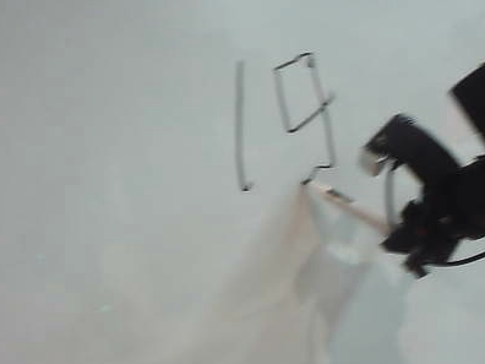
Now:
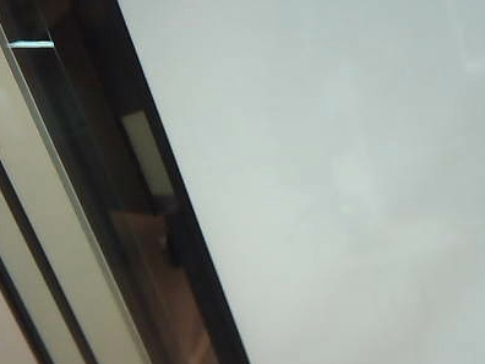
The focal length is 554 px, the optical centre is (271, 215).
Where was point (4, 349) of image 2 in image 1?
out of view
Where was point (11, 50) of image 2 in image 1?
out of view
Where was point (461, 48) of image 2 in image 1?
[172, 118]
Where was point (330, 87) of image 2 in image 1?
[10, 160]
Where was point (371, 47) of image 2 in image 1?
[63, 112]
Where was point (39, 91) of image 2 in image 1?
out of view
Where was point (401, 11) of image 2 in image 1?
[96, 72]
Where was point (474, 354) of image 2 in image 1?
out of view
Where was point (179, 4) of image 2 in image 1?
out of view
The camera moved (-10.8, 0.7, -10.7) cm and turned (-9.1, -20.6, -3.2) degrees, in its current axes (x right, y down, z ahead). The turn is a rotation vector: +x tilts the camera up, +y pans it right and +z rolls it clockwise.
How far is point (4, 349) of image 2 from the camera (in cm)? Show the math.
Same point in image 1: out of view, so can't triangulate
Estimated depth ≈ 224.9 cm
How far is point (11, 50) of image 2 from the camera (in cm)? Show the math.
Same point in image 1: out of view, so can't triangulate
Estimated depth ≈ 190.5 cm
